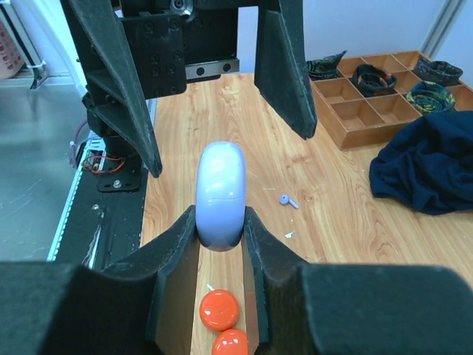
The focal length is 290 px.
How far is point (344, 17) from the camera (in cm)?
70.4
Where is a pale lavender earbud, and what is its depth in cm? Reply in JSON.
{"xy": [284, 199], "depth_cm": 47.9}
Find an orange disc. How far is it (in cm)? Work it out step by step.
Location: (219, 310)
Opposite edges: (199, 310), (239, 310)
Span in pixels = 239 - 199 = 40 px
True span ≈ 4.8 cm
Depth = focal length * true span / span in pixels = 290 * 4.8 / 40 = 34.8 cm
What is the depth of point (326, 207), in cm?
47.7
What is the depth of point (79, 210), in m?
0.461
